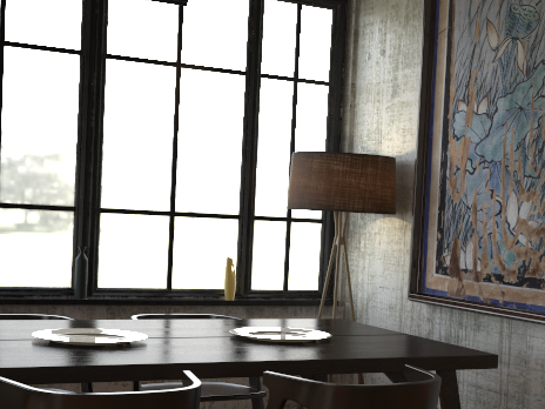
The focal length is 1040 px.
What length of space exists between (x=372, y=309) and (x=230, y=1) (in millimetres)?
2426

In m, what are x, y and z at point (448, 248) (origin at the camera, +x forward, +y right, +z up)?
(6.58, 1.12, -0.28)

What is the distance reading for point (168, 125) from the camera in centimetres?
740

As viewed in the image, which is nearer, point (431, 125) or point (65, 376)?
point (65, 376)

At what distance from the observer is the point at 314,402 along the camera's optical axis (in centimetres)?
407

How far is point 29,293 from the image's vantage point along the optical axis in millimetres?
6982

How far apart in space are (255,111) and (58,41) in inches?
57.1

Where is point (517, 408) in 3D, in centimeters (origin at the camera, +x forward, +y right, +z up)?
(595, 143, -119)

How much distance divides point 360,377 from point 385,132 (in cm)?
176

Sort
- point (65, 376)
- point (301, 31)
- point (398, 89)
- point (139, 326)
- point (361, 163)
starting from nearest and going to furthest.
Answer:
point (65, 376)
point (139, 326)
point (361, 163)
point (398, 89)
point (301, 31)

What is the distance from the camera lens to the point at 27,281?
700 cm

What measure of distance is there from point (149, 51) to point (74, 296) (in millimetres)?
1756

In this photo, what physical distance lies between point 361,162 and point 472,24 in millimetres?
1132

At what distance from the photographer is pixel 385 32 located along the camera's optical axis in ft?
24.7

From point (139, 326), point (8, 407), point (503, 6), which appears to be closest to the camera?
point (8, 407)

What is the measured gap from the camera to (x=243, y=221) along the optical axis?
25.0ft

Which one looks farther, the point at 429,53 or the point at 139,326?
the point at 429,53

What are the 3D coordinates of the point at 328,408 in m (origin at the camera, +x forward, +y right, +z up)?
(4.04, 0.22, -0.80)

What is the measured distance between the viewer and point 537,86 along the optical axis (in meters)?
5.87

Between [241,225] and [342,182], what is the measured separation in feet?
3.65

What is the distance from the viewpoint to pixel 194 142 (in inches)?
294

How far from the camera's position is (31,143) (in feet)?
23.0

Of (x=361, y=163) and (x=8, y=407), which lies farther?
(x=361, y=163)
